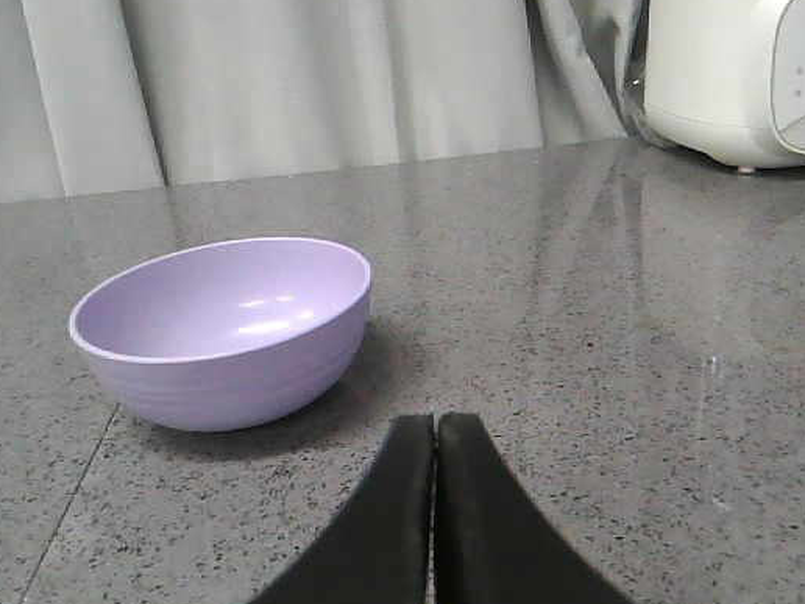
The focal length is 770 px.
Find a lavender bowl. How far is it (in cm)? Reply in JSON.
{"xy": [222, 334], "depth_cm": 40.4}
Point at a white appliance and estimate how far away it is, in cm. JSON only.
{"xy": [793, 38], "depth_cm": 56.9}
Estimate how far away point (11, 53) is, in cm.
71.8
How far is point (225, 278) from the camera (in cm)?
41.1
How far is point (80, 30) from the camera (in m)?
0.702
